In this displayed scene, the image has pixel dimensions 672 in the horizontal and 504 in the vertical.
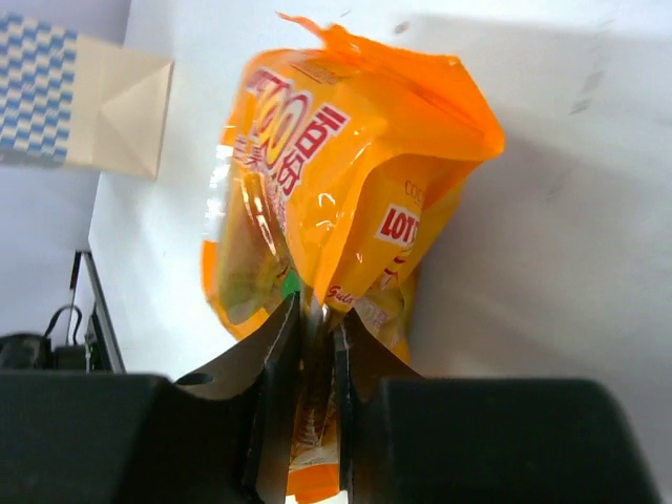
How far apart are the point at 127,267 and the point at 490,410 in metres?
0.663

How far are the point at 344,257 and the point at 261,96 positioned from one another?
0.076m

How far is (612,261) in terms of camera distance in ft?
0.459

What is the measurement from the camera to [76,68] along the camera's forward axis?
458mm

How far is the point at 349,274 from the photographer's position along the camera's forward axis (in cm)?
10.7

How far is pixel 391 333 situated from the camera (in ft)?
0.507

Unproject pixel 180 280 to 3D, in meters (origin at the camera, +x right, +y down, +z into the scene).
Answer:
(-0.169, 0.024, 0.444)

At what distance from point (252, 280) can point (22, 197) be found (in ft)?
2.879

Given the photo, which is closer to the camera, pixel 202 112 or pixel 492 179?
pixel 492 179

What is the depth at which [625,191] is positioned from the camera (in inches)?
5.45

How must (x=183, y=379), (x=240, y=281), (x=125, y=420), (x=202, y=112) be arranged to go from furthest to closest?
(x=202, y=112)
(x=240, y=281)
(x=183, y=379)
(x=125, y=420)

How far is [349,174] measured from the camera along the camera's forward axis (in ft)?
0.342

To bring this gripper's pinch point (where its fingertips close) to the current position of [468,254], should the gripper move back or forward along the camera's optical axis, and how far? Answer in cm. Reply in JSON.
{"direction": "forward", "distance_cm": 3.3}

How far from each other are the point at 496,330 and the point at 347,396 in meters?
0.146

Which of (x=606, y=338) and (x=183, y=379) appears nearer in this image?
(x=183, y=379)

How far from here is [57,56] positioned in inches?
17.51

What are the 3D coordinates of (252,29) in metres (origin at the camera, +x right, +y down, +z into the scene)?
(-0.073, -0.199, 0.356)

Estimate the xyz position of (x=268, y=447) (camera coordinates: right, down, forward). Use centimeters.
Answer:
(-1.2, 3.2, 7.0)

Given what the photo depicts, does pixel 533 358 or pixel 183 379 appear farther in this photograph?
pixel 533 358

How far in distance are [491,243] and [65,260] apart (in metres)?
0.986

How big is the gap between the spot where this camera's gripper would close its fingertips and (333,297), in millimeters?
42

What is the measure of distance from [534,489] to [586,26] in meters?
0.178

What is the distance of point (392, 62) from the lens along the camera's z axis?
124 mm

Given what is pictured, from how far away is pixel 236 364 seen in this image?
0.083 m

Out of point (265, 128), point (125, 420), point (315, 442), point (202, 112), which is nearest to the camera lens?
point (125, 420)

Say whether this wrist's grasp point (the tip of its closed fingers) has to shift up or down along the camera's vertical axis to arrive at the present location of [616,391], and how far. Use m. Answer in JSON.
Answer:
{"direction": "down", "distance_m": 0.028}

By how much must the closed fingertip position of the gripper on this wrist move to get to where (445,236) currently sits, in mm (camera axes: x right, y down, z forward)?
(57, -27, 43)
